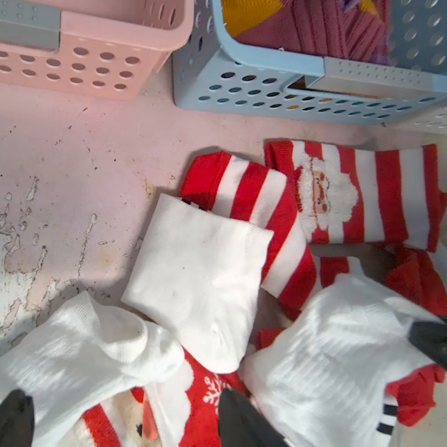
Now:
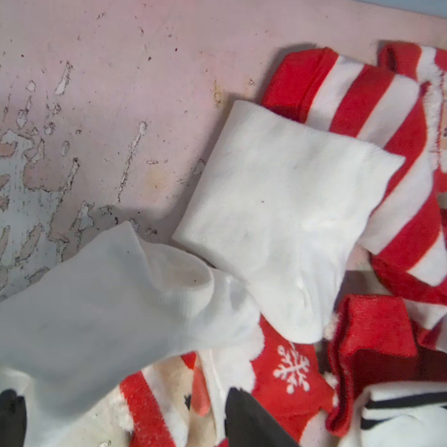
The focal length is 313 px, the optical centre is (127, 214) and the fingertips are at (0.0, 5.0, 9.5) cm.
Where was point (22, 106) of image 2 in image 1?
[2, 211]
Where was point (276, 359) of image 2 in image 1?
[204, 387]
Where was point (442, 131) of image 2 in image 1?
[316, 200]
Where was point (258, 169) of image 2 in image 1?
[178, 244]
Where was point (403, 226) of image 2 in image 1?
[291, 275]
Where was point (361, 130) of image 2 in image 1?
[254, 207]
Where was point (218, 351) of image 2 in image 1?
[160, 385]
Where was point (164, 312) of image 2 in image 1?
[112, 360]
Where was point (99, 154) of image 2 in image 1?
[62, 241]
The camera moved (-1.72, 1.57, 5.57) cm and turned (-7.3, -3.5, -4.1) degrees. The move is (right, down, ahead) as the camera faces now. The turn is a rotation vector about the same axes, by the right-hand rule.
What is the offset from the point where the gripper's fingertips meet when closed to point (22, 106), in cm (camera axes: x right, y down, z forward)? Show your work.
In image 1: (2, 211)
Lens distortion: small, but non-square pixels can throw off triangulation
Depth ≈ 15.2 cm
Right of the camera ≈ -5.1 cm
Down from the camera ≈ -4.9 cm
From the fingertips = (right, down, depth) - fingertips = (-5.1, -4.9, 15.2) - (0.0, 5.0, 9.5) = (-5.1, -9.9, 5.7) cm
Between the fingers? no
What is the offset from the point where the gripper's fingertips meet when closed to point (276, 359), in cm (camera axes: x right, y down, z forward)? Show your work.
In image 1: (204, 387)
Lens distortion: small
Without the rotation = (204, 387) rotated by (7.3, 3.5, 4.1) degrees = (209, 346)
Parallax in x = 209 - 276 = -67 px
Pixels from centre = 209 - 127 = 82 px
Depth = (focal length × move right - pixels from centre × move ahead) / parallax = (313 × (-1.72) - 82 × 5.57) / (-67) = (-538.36 - 456.74) / (-67) = -995.1 / (-67) = 14.9 cm
Right of the camera ≈ 7.1 cm
Down from the camera ≈ 6.4 cm
From the fingertips = (right, down, depth) - fingertips = (7.1, 6.4, 14.9) - (0.0, 5.0, 9.5) = (7.1, 1.4, 5.4) cm
Between the fingers? no
